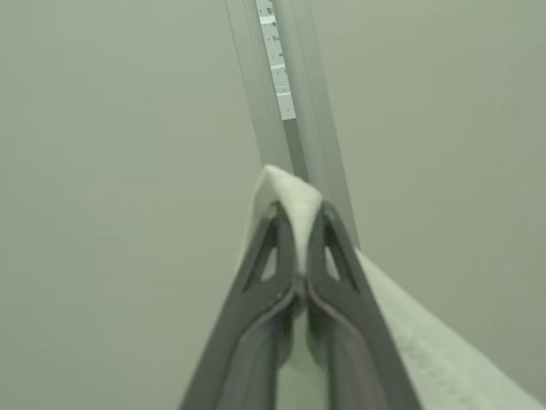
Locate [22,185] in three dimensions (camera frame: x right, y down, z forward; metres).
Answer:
(-0.227, -0.019, 0.456)

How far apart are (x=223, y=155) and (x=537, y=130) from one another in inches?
14.77

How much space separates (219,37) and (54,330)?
32.1cm

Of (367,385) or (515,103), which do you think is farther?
(515,103)

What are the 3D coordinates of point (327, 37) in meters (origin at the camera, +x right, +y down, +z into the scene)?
(0.060, -0.181, 0.527)

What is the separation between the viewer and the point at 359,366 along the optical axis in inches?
2.69

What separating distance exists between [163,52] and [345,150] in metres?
0.210

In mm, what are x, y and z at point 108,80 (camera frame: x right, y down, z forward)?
(-156, -120, 475)

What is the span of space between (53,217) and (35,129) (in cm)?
8.3

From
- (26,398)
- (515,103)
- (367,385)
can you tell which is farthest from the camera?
(515,103)

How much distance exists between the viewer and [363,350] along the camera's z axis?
0.230ft

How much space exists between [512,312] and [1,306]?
0.529m

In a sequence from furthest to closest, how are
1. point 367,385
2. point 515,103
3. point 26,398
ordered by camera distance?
1. point 515,103
2. point 26,398
3. point 367,385

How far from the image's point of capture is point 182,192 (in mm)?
485

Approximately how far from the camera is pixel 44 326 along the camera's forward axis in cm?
45.4

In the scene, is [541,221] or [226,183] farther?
[541,221]

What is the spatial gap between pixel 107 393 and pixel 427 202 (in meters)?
0.377

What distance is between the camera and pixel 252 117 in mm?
503

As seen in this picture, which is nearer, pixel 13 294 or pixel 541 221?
pixel 13 294

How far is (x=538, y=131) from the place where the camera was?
57.9 cm

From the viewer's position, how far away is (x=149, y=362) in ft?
1.548

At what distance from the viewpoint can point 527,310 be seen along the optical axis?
56.4 centimetres

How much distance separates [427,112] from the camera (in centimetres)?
54.9
